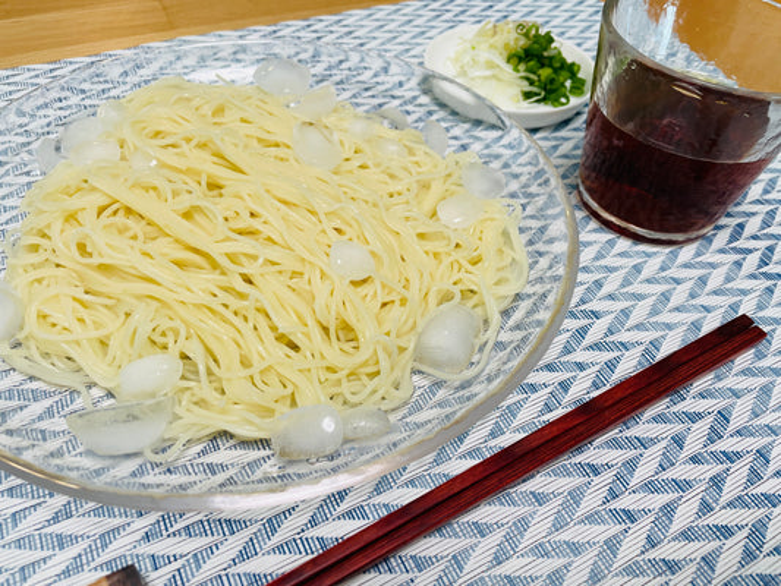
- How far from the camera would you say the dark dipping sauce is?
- About 40.1cm.
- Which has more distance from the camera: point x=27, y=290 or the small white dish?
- The small white dish.
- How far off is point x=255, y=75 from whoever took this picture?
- About 44.4cm.
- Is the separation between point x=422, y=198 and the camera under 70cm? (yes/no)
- Yes.
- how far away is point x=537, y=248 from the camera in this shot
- About 40.0cm.
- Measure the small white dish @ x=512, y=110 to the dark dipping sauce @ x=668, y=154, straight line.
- About 9.6cm.
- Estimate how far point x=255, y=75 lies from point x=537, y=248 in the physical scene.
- About 15.2cm.
